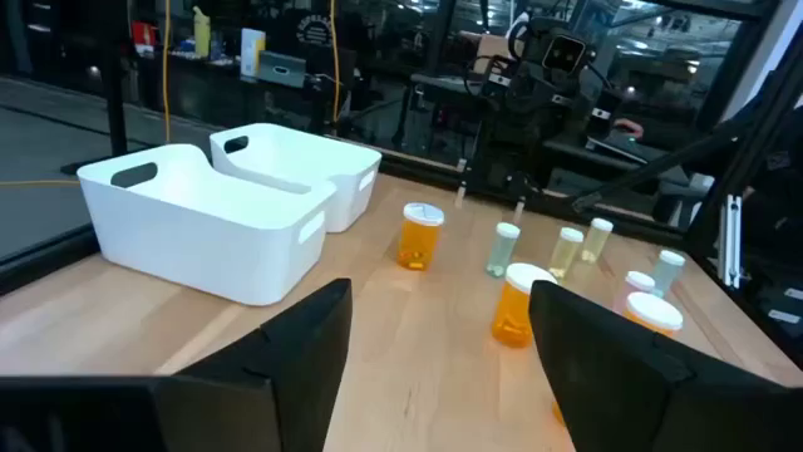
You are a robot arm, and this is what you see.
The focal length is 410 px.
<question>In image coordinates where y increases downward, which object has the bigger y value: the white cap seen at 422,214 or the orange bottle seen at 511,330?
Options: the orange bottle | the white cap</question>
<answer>the orange bottle</answer>
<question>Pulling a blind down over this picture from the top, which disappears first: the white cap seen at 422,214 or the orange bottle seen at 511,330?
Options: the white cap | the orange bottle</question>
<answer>the white cap</answer>
